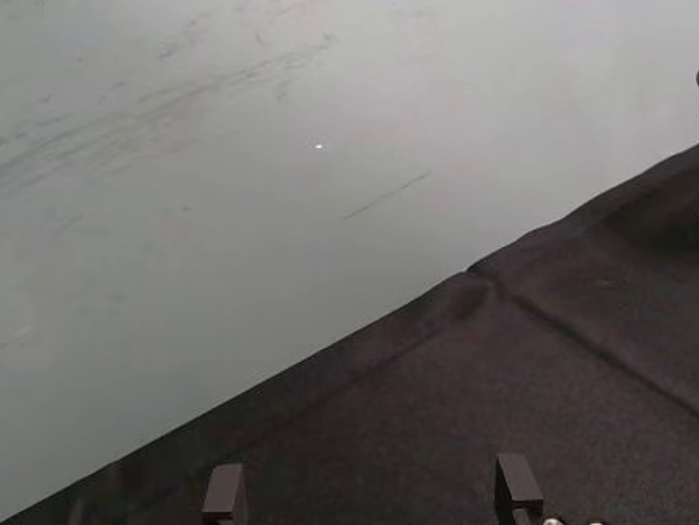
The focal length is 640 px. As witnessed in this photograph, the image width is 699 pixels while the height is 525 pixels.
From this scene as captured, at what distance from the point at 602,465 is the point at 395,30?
524mm

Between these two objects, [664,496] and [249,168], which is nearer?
[664,496]

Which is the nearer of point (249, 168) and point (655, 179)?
point (655, 179)

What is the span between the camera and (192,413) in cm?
75.0

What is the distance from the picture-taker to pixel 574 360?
34.1 centimetres

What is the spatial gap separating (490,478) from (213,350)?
1.592 ft

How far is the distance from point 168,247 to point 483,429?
44.4 cm

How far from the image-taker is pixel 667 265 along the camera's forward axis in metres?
0.376

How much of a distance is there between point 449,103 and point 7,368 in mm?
553

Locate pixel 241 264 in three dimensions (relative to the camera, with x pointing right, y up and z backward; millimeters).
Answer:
(-119, -1, -706)

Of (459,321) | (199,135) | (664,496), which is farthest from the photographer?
(199,135)

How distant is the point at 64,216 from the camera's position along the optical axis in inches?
24.59

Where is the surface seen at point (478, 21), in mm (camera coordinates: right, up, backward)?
(145, 271, -707)

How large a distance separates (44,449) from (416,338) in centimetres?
50.0

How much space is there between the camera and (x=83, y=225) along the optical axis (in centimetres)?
63.4

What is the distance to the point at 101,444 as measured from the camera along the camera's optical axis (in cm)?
72.3

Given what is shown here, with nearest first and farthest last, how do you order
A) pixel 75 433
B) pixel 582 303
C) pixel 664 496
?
pixel 664 496 < pixel 582 303 < pixel 75 433

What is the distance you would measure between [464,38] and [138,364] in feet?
1.676

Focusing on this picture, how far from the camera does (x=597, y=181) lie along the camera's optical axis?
33.17 inches

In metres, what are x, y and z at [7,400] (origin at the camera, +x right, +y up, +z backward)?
(-0.356, -0.143, -0.667)

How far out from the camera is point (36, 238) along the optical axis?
623 millimetres

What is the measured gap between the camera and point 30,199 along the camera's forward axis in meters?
0.609
